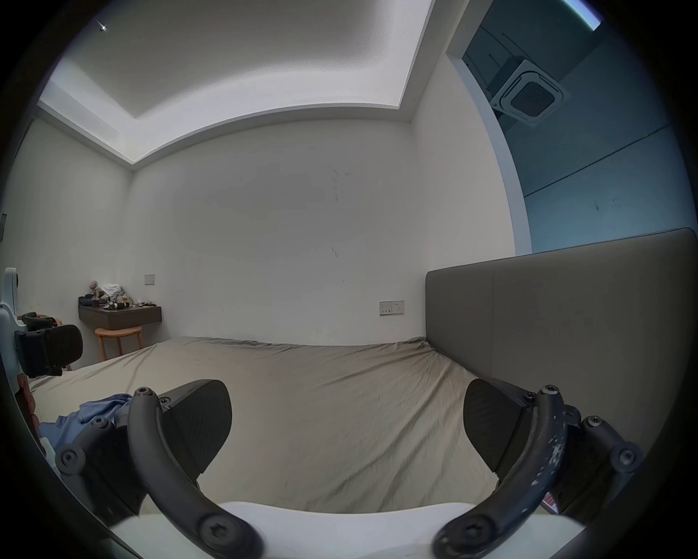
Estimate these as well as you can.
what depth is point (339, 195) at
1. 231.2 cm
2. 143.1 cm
2.
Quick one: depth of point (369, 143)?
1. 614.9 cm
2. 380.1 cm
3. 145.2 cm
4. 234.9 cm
3.
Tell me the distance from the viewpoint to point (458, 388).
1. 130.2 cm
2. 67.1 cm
2.
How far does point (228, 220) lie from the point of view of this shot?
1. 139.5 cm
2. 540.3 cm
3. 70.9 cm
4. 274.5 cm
1.
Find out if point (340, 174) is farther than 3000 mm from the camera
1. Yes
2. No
2.
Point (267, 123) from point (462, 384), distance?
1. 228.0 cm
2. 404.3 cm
1.
